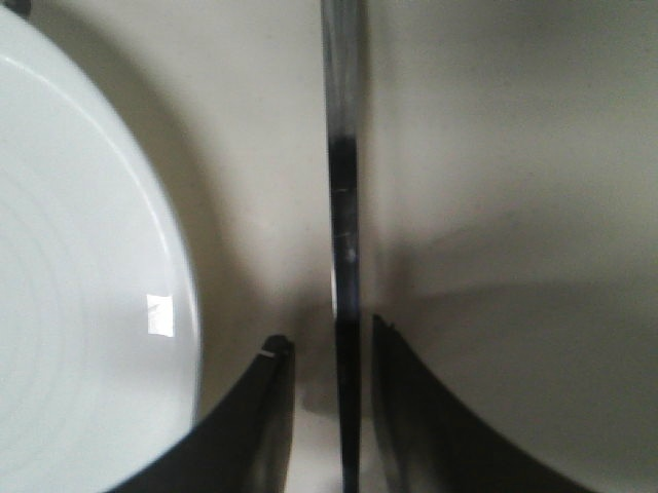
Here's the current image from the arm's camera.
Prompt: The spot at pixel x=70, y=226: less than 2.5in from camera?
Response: No.

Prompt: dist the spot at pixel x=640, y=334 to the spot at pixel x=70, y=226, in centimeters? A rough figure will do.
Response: Roughly 14cm.

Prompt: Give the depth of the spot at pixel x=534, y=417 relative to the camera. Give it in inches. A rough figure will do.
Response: Roughly 5in.

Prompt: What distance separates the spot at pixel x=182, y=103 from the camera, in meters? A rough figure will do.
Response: Roughly 0.13m.

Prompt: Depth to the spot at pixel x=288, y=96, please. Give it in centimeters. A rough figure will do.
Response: Roughly 13cm.

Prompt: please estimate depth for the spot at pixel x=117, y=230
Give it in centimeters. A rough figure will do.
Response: Roughly 13cm.

